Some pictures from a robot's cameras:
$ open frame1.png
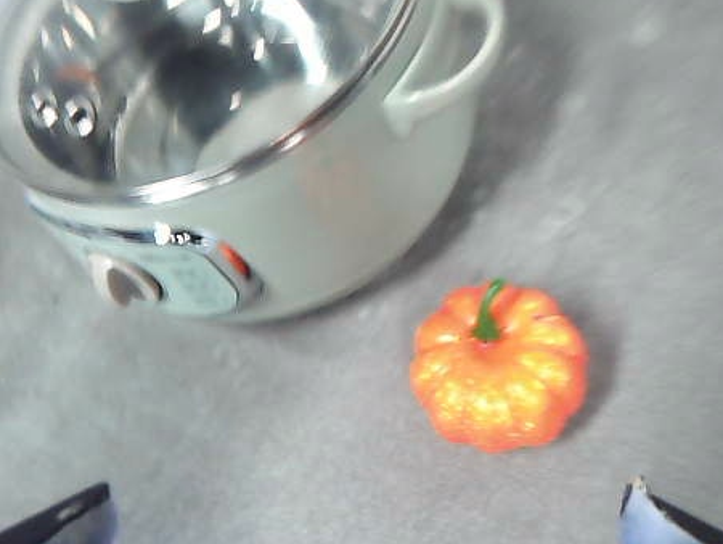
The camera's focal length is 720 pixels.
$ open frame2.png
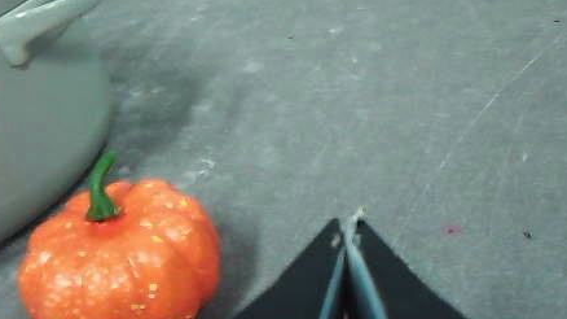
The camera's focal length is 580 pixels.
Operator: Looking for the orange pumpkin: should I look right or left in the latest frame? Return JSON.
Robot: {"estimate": "left"}
